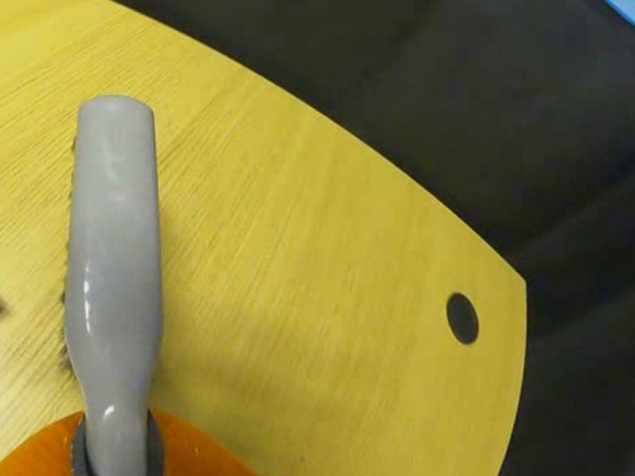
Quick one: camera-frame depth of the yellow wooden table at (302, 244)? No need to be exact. About 28 centimeters.
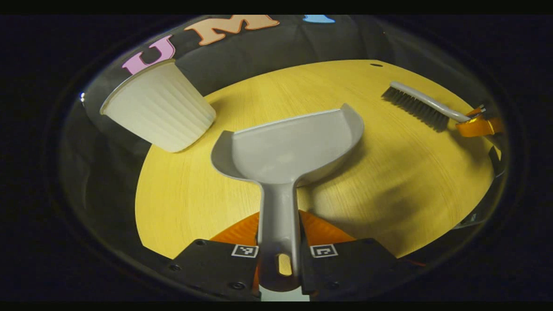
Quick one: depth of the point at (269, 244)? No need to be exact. About 9 centimeters.
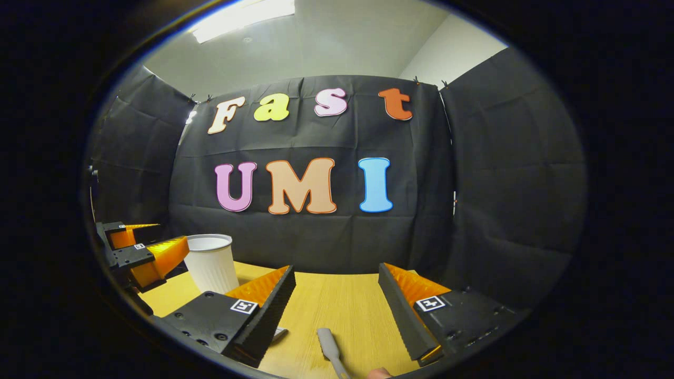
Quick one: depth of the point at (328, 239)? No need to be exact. About 73 centimeters.
